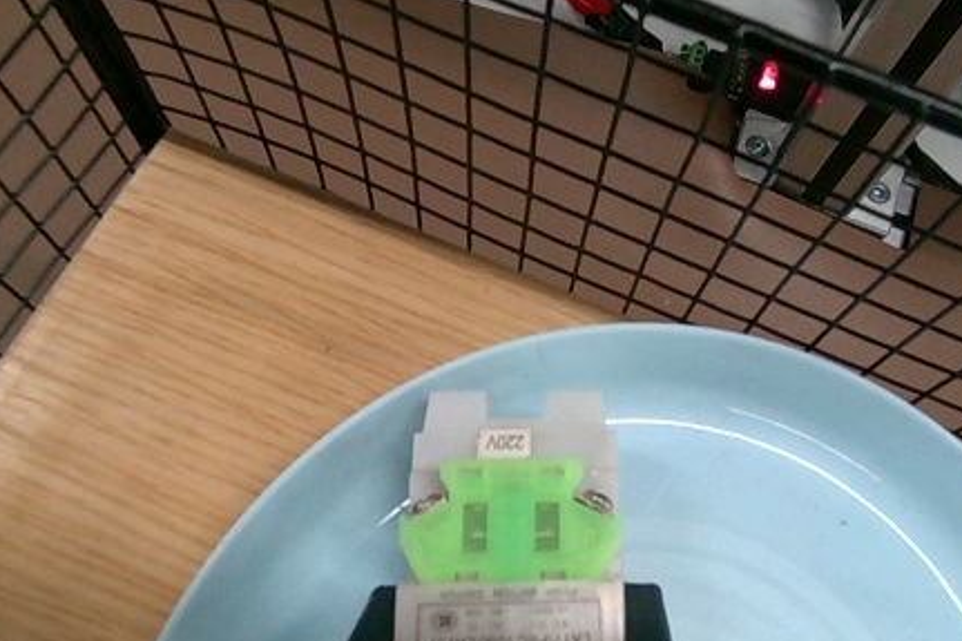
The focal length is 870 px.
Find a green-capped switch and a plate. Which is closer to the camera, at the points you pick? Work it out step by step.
Green-capped switch: pixel (512, 523), depth ≈ 14.2 cm
Plate: pixel (835, 550), depth ≈ 17.7 cm
Depths: 14.2 < 17.7
Closer: green-capped switch
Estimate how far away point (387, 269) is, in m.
0.194
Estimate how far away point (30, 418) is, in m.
0.172
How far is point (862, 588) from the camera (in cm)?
17.5
